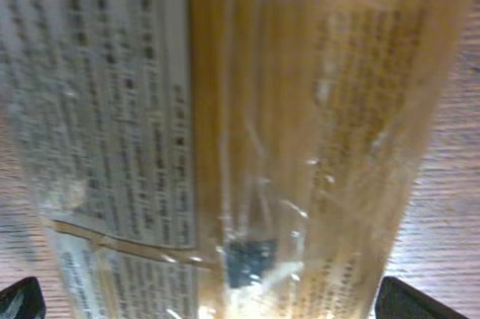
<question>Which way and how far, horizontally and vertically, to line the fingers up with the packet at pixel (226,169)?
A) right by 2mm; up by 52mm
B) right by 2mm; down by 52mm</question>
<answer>A</answer>
